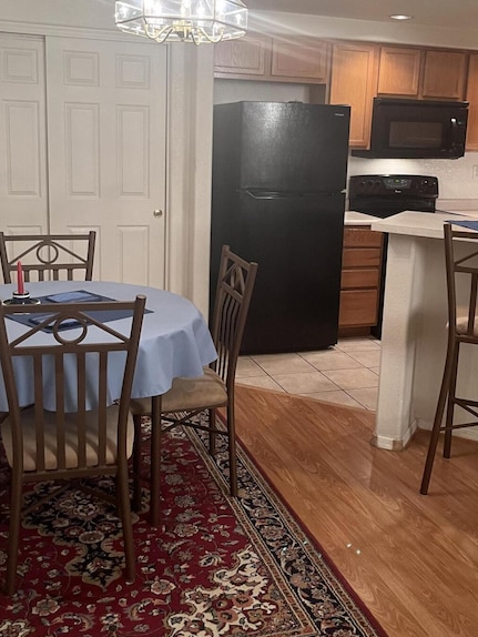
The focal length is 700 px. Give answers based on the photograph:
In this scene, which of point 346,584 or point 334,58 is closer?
point 346,584

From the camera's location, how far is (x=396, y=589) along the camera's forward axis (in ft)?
7.68

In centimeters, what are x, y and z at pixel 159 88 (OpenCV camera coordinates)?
(-51, -147, 437)

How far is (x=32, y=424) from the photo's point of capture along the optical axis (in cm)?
231

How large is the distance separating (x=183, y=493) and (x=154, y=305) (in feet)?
2.56

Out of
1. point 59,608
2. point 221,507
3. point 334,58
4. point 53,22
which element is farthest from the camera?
point 334,58

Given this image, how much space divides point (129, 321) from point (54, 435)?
476 millimetres

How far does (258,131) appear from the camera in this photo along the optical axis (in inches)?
167

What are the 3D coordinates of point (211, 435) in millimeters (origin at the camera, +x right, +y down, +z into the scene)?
(-125, 531, 3234)

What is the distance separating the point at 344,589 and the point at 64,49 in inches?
133

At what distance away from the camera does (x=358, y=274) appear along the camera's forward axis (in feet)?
16.1

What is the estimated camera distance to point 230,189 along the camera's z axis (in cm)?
444

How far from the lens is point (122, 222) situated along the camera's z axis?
4.49 metres

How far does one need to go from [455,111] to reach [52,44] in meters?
2.90

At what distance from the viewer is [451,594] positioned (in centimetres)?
232

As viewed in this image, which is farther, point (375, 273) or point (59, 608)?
point (375, 273)

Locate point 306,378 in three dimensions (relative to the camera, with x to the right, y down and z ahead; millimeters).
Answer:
(414, 366, 4288)

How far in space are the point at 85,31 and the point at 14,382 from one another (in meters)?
2.81

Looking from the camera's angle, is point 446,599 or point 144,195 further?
point 144,195

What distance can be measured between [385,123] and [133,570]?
3700mm

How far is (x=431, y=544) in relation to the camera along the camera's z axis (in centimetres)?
260

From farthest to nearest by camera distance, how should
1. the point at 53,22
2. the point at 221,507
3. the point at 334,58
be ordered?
the point at 334,58
the point at 53,22
the point at 221,507

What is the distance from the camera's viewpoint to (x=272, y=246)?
4443 mm
